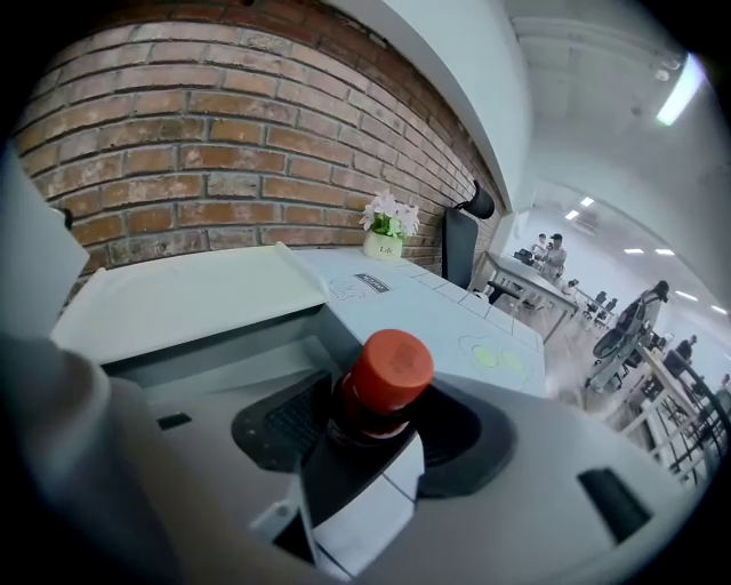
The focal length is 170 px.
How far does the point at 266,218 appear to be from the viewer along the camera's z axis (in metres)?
0.372

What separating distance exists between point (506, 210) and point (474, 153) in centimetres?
173.0

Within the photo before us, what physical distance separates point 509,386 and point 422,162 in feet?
2.564

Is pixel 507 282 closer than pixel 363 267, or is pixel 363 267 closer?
pixel 363 267

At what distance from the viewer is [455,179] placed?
817 millimetres

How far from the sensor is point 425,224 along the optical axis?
82.6 cm

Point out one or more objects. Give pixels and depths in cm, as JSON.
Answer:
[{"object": "small bottle", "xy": [383, 393], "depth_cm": 7.2}]

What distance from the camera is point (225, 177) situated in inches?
10.49

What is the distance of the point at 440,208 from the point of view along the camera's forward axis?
2.786 feet

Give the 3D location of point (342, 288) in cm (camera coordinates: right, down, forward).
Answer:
(-5.0, 0.1, 32.7)

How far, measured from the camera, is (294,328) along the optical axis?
0.530 feet

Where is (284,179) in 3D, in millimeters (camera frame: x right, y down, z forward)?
(-200, -261, 354)

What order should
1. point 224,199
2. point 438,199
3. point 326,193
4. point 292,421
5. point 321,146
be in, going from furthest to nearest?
point 438,199 > point 326,193 > point 321,146 > point 224,199 > point 292,421

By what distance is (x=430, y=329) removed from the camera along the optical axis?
26.8cm

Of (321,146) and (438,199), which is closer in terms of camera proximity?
(321,146)

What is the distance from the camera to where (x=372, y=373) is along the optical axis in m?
0.072

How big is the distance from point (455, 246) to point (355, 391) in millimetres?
958

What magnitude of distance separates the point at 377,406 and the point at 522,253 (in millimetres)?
4280
